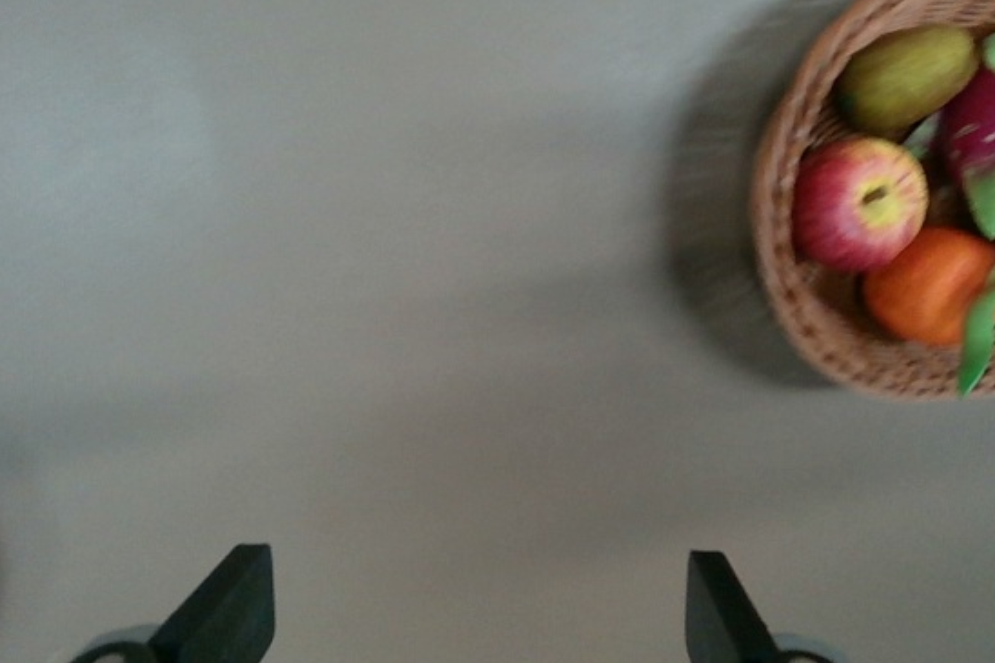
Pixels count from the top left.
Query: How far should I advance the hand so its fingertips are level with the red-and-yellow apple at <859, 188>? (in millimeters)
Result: Estimated 206 mm.
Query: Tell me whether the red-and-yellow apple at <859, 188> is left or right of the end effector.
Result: Right!
